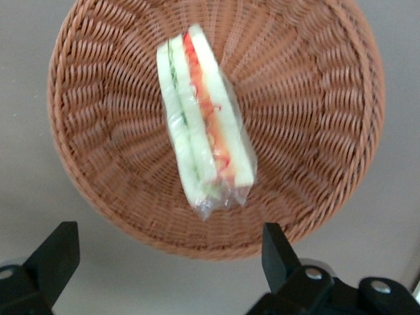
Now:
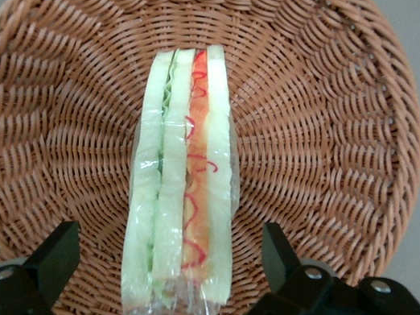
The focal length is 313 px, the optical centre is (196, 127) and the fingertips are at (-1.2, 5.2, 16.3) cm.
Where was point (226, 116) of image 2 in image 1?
[216, 72]
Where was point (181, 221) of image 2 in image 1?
[209, 147]
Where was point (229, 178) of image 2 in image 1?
[231, 110]
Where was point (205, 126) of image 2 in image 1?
[204, 84]
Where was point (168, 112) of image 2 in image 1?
[178, 85]
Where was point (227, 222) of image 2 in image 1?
[237, 138]
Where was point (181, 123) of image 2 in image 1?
[188, 89]
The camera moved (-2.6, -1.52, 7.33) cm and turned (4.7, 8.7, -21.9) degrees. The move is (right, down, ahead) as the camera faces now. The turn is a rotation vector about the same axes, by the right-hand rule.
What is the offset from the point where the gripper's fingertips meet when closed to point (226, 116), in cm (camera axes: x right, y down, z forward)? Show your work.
Match in image 1: (216, 72)
Lens distortion: small
With the camera's turn undone = (216, 72) rotated by (-4.7, -8.7, 21.9) degrees = (184, 100)
Shift in x = 184 - 226 = -42 px
Pixels from centre = 184 - 196 = -12 px
Depth = (focal length · move right - pixels from centre · move ahead) / shift = (313 · (-2.6) - (-12) · 7.33) / (-42) = (-813.8 - (-87.96)) / (-42) = -725.84 / (-42) = 17.3 cm
Right of the camera = (x - centre x) · depth / focal length = (226 - 196) · 17.3 / 313 = 1.7 cm
Down from the camera = (y - centre y) · depth / focal length = (116 - 127) · 17.3 / 313 = -0.6 cm
From the fingertips = (right, down, depth) - fingertips = (1.7, -0.6, 17.3) - (-1.2, 5.2, 16.3) = (2.9, -5.8, 1.0) cm
Between the fingers? no
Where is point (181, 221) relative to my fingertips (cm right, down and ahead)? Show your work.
Match in image 1: (209, 147)
Lens distortion: small
With the camera's turn undone = (209, 147) rotated by (-4.7, -8.7, 21.9) degrees = (149, 167)
Shift in y = 167 - 221 = -54 px
Pixels from centre = 167 - 127 = 40 px
Depth = (focal length · move down - pixels from centre · move ahead) / shift = (313 · (-1.52) - 40 · 7.33) / (-54) = (-475.76 - 293.2) / (-54) = -768.96 / (-54) = 14.2 cm
Right of the camera = (x - centre x) · depth / focal length = (181 - 196) · 14.2 / 313 = -0.7 cm
Down from the camera = (y - centre y) · depth / focal length = (221 - 127) · 14.2 / 313 = 4.3 cm
From the fingertips = (right, down, depth) - fingertips = (-0.7, 4.3, 14.2) - (-1.2, 5.2, 16.3) = (0.5, -0.9, -2.1) cm
Between the fingers? maybe
